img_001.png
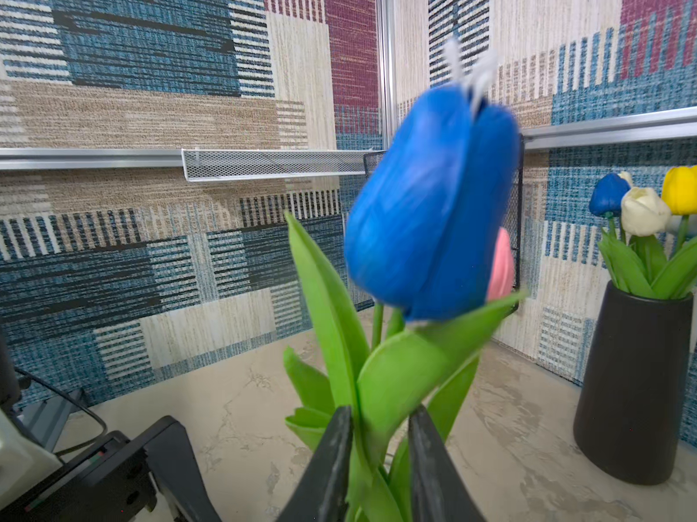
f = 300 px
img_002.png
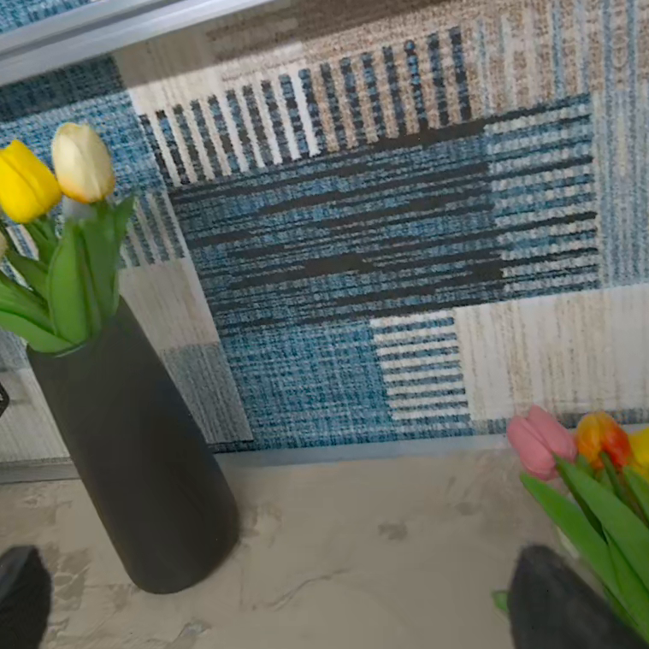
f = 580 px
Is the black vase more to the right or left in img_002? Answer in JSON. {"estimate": "left"}
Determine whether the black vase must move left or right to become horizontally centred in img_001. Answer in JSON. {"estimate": "left"}
